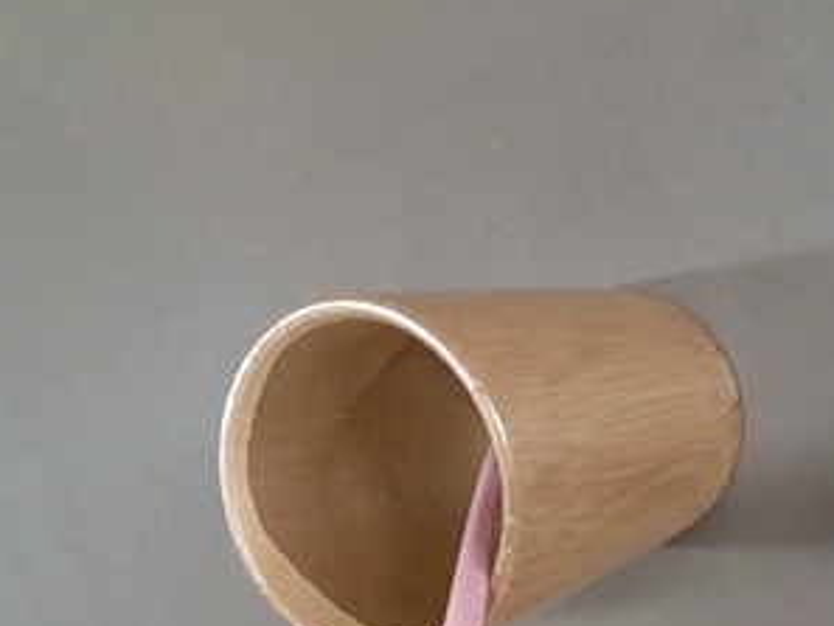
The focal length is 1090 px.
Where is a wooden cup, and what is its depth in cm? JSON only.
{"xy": [574, 450], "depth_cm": 23.8}
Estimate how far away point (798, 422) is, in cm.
30.4
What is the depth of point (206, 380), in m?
0.42
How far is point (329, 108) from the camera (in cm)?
36.9
